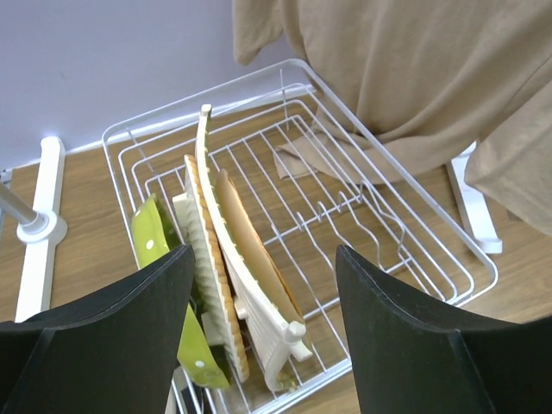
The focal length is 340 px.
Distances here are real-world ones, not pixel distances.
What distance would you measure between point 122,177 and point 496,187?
52.6 centimetres

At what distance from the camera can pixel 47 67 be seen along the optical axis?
0.496m

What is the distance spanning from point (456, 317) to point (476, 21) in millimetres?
289

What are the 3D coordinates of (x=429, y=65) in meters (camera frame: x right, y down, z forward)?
(0.148, -0.143, 0.328)

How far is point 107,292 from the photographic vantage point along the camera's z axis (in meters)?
0.093

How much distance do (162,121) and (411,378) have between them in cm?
64.0

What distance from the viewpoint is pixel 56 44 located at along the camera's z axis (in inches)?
18.75

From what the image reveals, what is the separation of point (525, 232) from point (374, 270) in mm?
461

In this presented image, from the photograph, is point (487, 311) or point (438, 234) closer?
point (487, 311)

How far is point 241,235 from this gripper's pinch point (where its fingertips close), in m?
0.111

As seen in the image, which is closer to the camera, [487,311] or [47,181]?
[487,311]

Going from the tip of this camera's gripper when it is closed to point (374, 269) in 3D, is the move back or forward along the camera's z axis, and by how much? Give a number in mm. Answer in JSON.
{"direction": "back", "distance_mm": 38}

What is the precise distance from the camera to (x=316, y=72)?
477mm

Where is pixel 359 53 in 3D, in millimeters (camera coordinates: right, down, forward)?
(93, -180, 384)

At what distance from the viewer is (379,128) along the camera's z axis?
47.2cm

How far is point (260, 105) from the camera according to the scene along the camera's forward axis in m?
0.627

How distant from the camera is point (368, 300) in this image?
3.83 inches

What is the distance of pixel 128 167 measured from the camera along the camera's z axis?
571 millimetres

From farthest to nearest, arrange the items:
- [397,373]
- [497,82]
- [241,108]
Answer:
[241,108]
[497,82]
[397,373]

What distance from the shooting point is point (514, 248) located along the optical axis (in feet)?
1.457

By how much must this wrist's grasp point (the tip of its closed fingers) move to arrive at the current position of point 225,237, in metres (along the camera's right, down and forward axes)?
(-0.027, -0.002, 0.068)

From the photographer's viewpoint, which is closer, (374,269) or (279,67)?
(374,269)

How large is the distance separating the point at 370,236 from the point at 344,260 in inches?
13.70

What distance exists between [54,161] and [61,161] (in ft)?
0.049

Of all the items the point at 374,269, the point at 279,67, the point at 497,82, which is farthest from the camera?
the point at 279,67

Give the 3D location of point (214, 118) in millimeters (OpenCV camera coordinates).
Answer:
(-117, -170, 619)

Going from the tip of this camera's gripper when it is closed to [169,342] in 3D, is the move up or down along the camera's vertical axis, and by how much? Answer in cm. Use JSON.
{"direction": "down", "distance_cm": 2.7}
